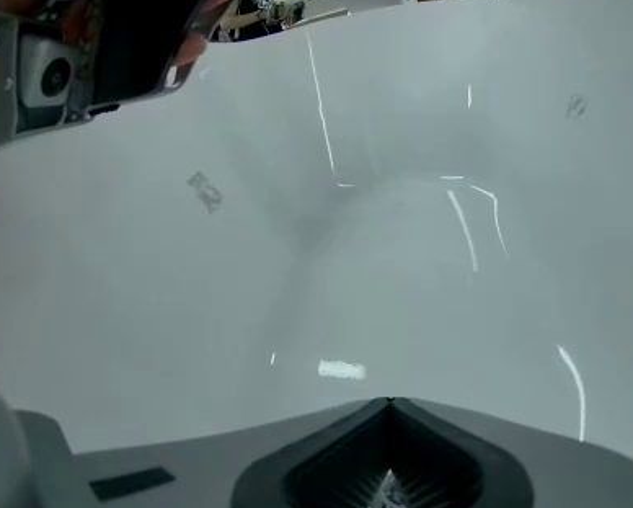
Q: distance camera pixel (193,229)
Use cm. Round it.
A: 34 cm
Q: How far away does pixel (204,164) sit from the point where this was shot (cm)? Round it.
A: 39 cm
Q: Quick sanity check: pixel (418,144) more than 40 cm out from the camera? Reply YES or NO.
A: YES
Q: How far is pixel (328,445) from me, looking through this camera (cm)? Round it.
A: 7 cm
